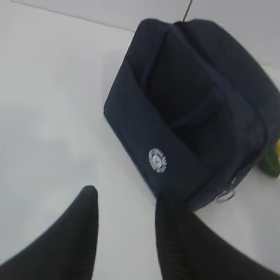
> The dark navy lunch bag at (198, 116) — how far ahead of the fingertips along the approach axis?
19.6 centimetres
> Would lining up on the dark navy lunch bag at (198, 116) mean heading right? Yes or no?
yes
